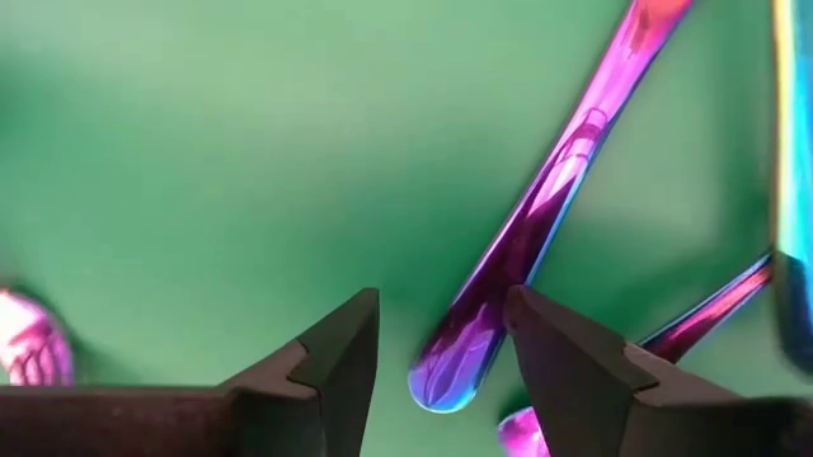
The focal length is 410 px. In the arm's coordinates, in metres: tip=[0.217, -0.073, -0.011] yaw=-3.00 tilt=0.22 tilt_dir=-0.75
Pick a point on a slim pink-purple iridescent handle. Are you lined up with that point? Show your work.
Slim pink-purple iridescent handle: pixel (534, 229)
Where the gripper would land: (448, 300)
Offset right in the image ≈ 0.021 m
Offset up in the image ≈ 0.020 m
Image right, in the arm's axes = (cos(yaw), sin(yaw)) = (cos(-3.00), sin(-3.00)) = (-0.990, -0.141)
Image up, in the arm's axes = (-sin(yaw), cos(yaw)) = (0.141, -0.990)
Move = offset right × image right + offset up × image up = 0.021 × (-0.990, -0.141) + 0.020 × (0.141, -0.990) = (-0.018, -0.023) m
Target = tip + move = (0.217, -0.073) + (-0.018, -0.023) = (0.199, -0.096) m
Distance to move = √((-0.018)² + (-0.023)²) = 0.029 m
Lined up (within 0.02 m)? 0.029 ≥ 0.02, so no
